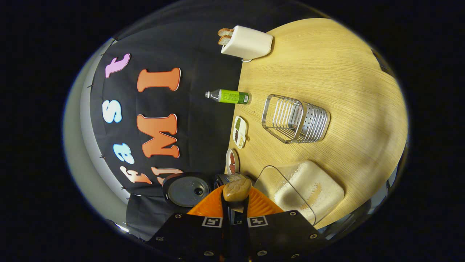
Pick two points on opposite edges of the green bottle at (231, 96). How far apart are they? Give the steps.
Real span ≈ 18.7 cm
Endpoints: (205, 93), (249, 99)
Span in the image = √((249 - 205)² + (99 - 93)²) = 44 px
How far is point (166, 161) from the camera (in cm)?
76.3
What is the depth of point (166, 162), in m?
0.766
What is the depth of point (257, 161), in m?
0.439
